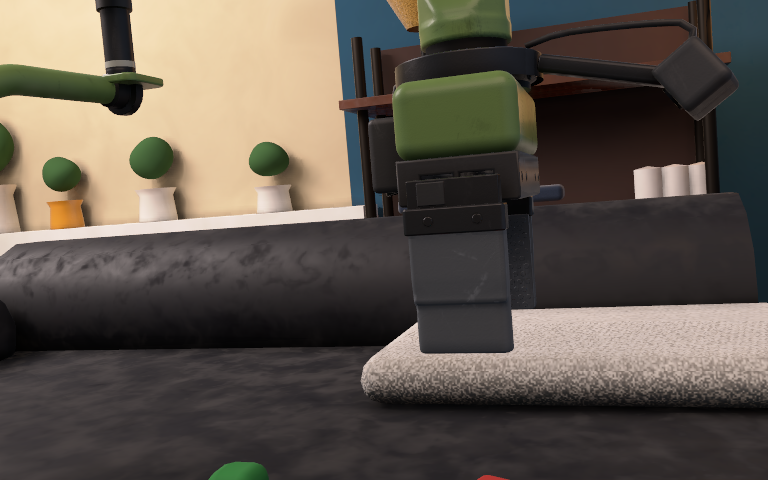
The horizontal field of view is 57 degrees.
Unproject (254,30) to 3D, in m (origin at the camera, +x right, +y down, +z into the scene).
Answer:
(-0.650, -1.051, 3.550)

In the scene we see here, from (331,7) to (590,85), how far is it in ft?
4.679

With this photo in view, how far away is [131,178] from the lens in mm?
3838

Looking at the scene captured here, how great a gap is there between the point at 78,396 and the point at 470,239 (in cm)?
62.3

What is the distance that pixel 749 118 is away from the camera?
115.39 inches

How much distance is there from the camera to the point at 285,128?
3546mm

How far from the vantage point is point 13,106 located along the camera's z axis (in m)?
4.027

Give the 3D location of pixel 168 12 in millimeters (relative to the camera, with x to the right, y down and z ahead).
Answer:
(-1122, -1185, 3683)

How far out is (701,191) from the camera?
8.163 feet

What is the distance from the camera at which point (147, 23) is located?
372.6 cm

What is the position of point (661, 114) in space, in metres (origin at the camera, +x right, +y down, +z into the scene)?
(1.069, -0.483, 2.724)

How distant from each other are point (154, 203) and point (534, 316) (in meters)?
3.144

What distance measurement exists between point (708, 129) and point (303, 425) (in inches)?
86.99

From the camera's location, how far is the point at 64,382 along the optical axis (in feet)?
2.726

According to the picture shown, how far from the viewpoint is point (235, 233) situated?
39.40 inches

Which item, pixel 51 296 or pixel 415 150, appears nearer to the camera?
pixel 415 150

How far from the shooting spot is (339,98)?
344.9cm

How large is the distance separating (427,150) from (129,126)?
3822 mm

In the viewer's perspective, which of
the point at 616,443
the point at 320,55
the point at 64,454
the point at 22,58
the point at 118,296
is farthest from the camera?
the point at 22,58

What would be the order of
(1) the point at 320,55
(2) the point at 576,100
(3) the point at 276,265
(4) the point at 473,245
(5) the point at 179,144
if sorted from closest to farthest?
(4) the point at 473,245 < (3) the point at 276,265 < (2) the point at 576,100 < (1) the point at 320,55 < (5) the point at 179,144

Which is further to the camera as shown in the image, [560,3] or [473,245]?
[560,3]

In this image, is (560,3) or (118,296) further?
(560,3)

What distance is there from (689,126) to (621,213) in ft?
6.905
